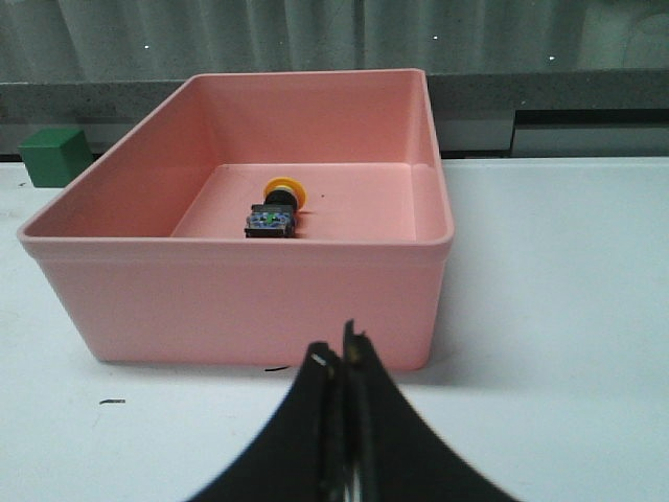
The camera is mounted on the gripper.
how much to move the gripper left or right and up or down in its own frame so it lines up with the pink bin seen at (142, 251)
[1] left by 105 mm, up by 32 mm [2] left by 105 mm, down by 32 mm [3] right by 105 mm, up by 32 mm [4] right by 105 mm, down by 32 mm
2
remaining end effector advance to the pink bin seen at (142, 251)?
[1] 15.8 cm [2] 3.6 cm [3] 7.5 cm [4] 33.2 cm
1
